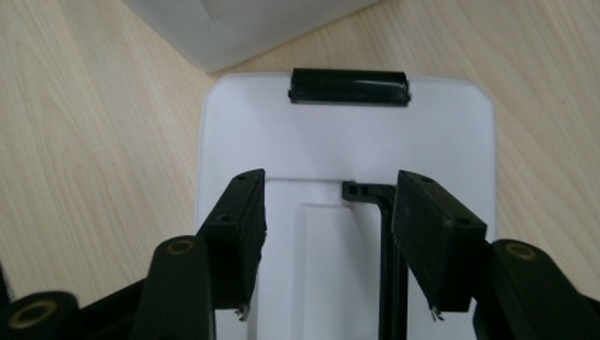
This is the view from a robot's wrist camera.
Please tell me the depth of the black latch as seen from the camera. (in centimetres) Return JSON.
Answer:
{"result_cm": 17.8}
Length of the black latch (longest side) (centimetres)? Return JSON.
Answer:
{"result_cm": 6.8}
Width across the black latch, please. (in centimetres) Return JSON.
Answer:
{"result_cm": 2.0}
